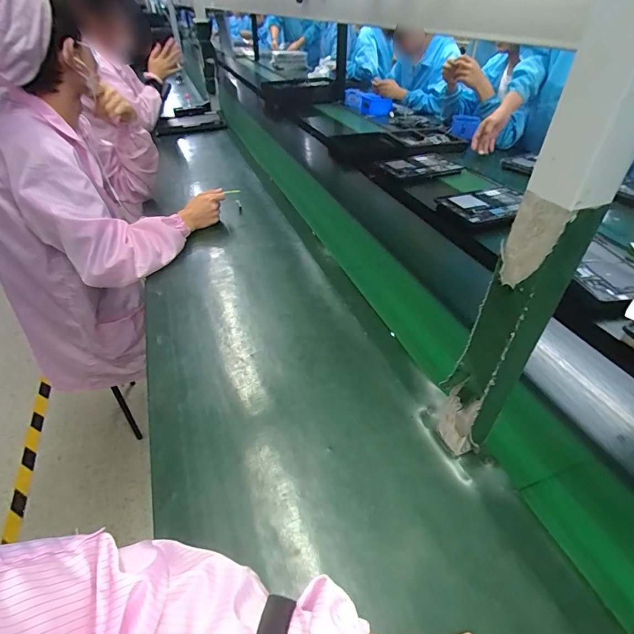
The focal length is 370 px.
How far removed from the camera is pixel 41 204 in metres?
0.696

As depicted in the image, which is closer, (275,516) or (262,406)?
(275,516)

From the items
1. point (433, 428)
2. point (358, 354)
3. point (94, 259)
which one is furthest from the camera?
point (94, 259)

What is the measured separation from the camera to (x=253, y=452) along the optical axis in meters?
0.472

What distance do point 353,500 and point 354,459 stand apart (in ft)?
0.165

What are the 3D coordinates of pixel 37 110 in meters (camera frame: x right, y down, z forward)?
(-0.551, -0.409, 0.737)

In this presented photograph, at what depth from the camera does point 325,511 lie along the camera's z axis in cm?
41.6

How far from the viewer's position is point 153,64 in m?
1.686

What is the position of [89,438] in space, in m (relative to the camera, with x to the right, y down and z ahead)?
(-0.785, 0.419, 1.285)

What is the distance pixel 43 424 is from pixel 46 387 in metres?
0.178

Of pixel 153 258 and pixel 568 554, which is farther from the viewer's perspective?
pixel 153 258

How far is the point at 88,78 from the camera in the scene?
78.8 centimetres

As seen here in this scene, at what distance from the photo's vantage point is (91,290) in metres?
0.924

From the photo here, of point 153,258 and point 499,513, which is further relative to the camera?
point 153,258

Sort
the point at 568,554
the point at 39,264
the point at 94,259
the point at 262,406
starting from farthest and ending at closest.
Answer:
1. the point at 39,264
2. the point at 94,259
3. the point at 262,406
4. the point at 568,554

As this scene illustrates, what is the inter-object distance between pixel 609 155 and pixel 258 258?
2.209ft

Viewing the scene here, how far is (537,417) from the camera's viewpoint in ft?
1.605

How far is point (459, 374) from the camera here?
39.5 centimetres

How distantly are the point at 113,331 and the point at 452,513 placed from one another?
0.891m

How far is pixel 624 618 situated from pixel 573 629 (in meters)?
0.052

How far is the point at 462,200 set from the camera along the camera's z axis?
39.24 inches

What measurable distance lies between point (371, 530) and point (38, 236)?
2.724 feet

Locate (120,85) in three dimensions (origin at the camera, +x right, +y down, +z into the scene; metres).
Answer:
(-0.800, -0.939, 1.517)
